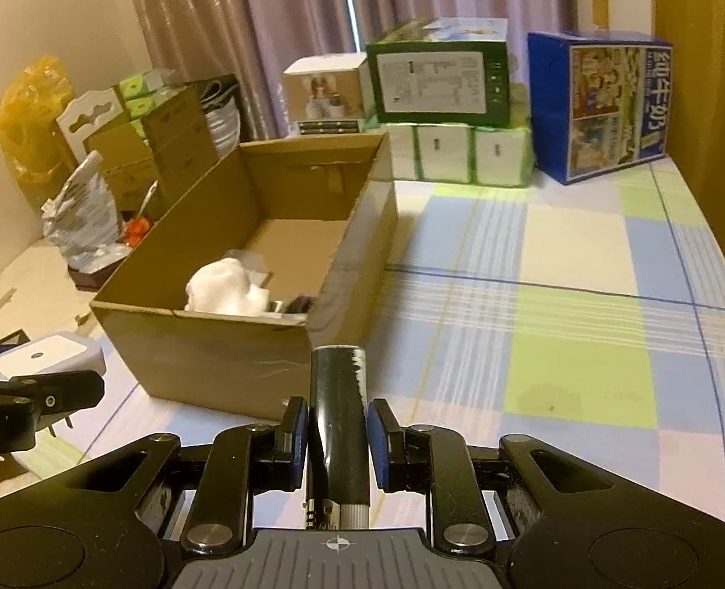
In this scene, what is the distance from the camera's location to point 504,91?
54.1cm

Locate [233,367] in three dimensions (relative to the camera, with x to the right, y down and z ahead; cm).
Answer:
(-10.1, 5.7, 33.1)

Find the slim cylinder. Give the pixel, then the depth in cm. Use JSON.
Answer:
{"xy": [339, 414], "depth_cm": 14.1}

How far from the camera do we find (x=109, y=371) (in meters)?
0.45

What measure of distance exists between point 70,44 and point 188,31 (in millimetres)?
559

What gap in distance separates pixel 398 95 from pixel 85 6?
1818 mm

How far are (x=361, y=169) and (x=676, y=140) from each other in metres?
0.65

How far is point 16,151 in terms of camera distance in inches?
47.01

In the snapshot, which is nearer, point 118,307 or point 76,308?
point 118,307

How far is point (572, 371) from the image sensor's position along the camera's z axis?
37.3cm

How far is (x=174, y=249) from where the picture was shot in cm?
45.2

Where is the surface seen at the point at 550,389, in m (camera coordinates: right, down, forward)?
(0.171, 0.085, 0.364)

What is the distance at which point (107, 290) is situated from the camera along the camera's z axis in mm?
353

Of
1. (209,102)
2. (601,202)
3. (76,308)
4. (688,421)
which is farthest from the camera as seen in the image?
(209,102)

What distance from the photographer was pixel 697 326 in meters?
0.38

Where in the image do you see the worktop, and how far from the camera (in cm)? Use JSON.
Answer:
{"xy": [572, 309], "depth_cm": 43.3}

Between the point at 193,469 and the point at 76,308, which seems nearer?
the point at 193,469

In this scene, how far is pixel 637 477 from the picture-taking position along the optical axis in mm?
280

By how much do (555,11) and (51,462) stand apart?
1.76 m
